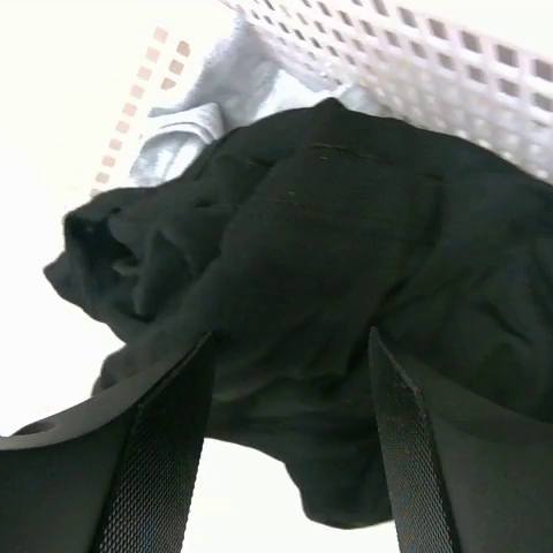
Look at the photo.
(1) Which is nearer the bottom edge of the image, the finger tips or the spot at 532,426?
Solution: The spot at 532,426.
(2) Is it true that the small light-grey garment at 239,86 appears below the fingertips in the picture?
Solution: No.
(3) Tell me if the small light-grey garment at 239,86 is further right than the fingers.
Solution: No.
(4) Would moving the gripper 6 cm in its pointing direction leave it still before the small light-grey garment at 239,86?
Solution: Yes.
